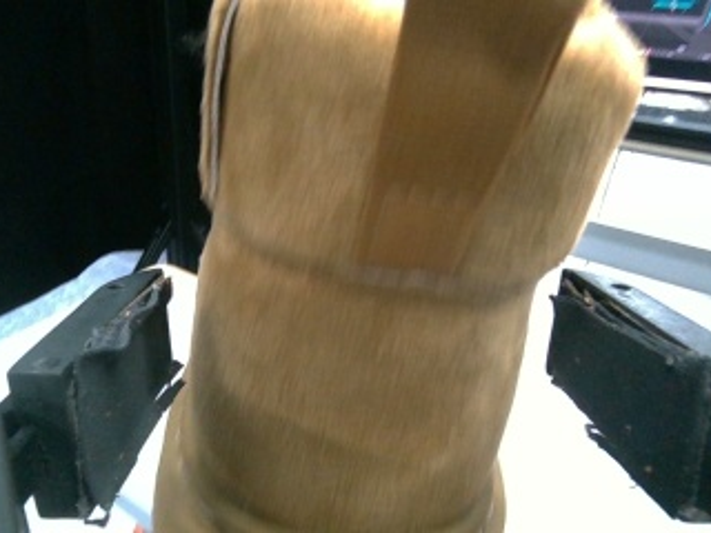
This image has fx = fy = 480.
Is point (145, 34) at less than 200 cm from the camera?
Yes
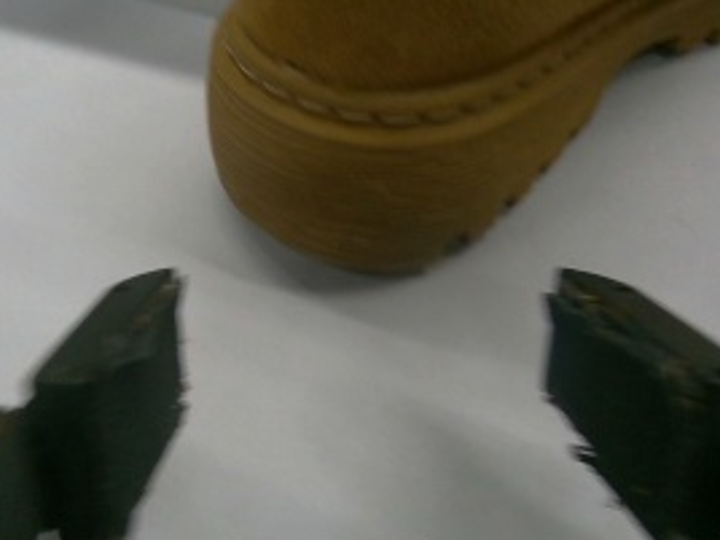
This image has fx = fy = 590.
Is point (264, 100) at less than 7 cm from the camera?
No
